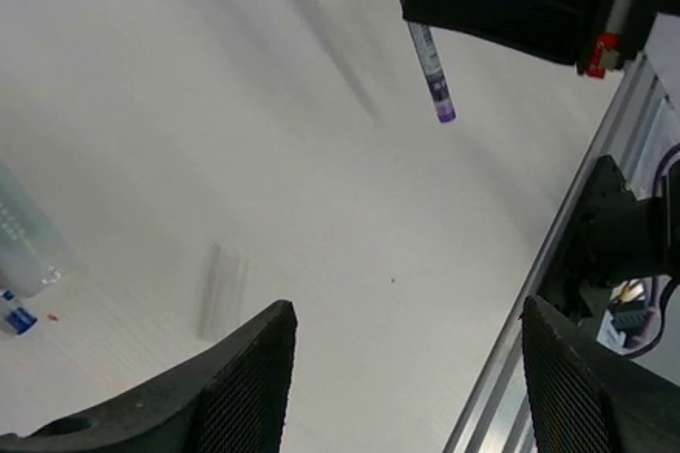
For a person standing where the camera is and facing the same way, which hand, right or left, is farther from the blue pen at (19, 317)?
right
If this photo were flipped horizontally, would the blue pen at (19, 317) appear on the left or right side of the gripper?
right
